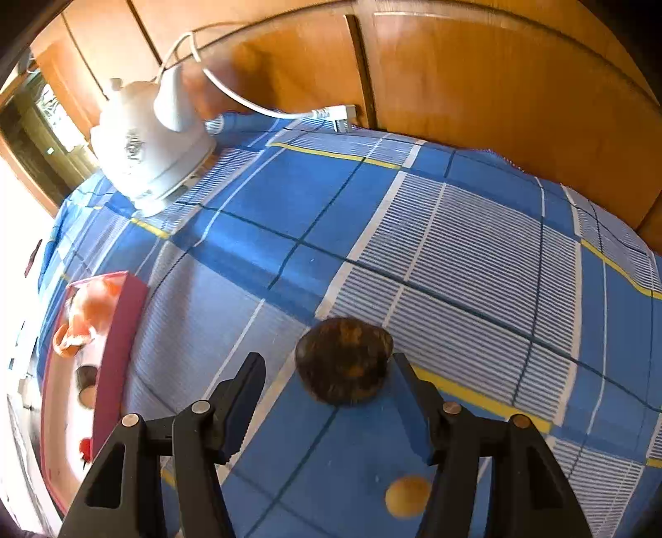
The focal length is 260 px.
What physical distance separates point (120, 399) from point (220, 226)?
179 mm

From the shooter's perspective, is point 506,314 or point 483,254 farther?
point 483,254

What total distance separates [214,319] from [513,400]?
0.204 metres

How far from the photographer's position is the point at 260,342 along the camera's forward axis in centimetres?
15.7

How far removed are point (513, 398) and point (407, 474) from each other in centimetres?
7.5

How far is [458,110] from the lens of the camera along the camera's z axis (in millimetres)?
190

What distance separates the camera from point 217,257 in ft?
0.638

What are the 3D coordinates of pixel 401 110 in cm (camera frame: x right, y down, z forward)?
(8.6, -20.2, 22.8)

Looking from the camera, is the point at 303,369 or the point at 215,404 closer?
the point at 215,404

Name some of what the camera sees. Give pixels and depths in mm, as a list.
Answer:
- dark fruit (344, 359): 118 mm

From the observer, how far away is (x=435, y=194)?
0.603 feet

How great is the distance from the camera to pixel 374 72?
0.198 meters

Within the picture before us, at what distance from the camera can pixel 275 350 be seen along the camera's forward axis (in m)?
0.153

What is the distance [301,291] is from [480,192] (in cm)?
16.9

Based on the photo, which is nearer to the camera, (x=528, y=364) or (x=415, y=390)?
(x=415, y=390)

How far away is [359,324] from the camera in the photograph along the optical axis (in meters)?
0.126

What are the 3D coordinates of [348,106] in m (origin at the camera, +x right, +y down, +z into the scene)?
(0.026, -0.207, 0.234)

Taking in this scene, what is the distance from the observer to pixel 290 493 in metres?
0.110
